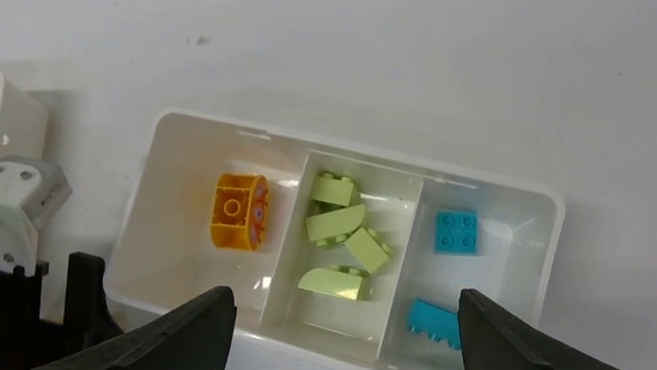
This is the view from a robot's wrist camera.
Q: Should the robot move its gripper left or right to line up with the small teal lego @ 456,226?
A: right
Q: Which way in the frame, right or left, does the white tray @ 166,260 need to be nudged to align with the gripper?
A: right
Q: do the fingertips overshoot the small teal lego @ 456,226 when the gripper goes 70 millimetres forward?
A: no
